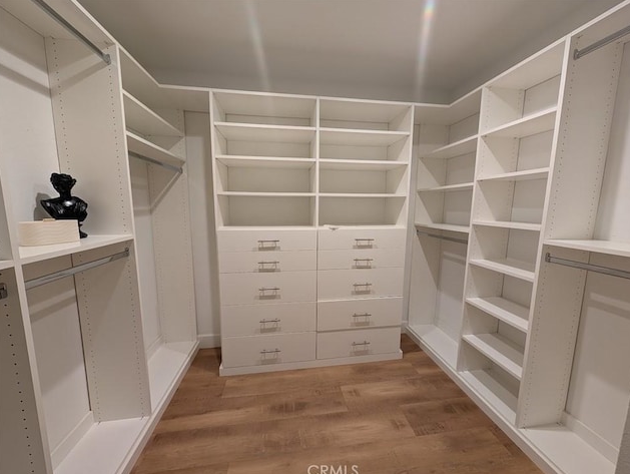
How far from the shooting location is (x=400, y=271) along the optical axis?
2118 millimetres

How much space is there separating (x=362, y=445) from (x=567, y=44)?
7.43 ft

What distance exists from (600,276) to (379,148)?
176 centimetres

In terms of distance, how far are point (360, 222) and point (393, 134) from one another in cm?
84

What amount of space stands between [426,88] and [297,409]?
2904mm

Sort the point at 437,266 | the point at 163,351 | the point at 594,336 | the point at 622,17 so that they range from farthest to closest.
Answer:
the point at 437,266, the point at 163,351, the point at 594,336, the point at 622,17

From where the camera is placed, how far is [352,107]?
6.68ft

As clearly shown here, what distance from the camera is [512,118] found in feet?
5.64

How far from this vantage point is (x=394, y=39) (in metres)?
1.73

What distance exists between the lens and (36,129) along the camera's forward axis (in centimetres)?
114

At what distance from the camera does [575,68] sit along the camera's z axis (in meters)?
1.18

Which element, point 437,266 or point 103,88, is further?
point 437,266

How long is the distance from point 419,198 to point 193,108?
2.20 metres

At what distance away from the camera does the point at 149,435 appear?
57.3 inches

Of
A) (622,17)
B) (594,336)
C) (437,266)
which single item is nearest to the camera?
(622,17)

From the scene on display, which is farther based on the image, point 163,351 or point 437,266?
point 437,266

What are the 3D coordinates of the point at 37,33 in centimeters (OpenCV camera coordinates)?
(-125, -92, 114)

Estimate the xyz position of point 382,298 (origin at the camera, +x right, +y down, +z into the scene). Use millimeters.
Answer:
(570, 516, 2119)

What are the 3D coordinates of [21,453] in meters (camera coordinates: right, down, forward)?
(-0.93, 0.69, 0.80)

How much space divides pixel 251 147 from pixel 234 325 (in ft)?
4.91

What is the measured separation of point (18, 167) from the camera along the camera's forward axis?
1049mm

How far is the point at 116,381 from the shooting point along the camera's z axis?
1442 mm

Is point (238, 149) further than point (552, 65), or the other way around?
point (238, 149)
